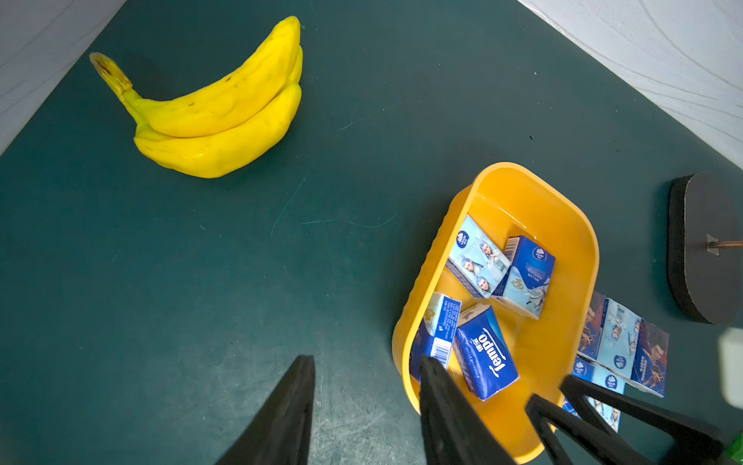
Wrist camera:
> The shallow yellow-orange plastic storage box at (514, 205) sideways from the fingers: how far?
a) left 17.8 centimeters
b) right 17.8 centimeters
b
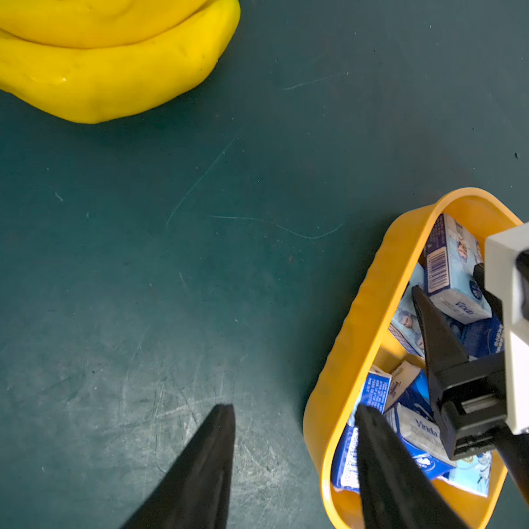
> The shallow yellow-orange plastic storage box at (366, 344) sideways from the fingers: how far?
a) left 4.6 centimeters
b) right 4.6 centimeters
b
